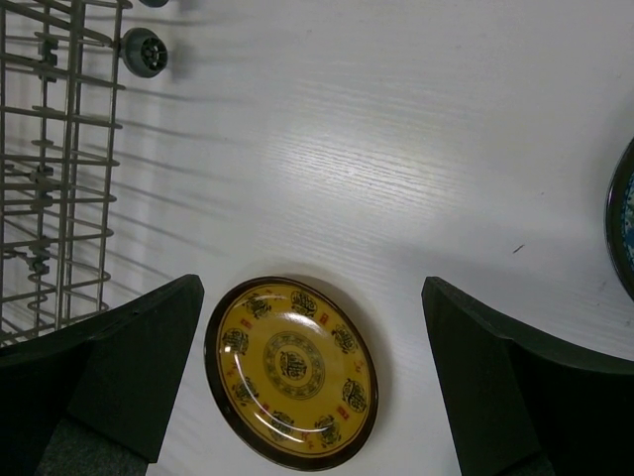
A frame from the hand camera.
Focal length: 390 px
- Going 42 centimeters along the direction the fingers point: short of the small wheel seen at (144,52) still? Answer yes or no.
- No
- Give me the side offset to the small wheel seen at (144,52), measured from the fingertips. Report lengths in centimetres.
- 13.4 centimeters left.
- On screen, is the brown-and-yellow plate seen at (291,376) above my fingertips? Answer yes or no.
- No.
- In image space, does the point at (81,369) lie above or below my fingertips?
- In the photo, the point at (81,369) is below the fingertips.
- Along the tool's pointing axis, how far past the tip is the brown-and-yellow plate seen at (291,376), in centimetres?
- Estimated 2.9 centimeters.
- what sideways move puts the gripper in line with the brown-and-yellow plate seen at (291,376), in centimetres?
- Best guess: 2.1 centimeters left.
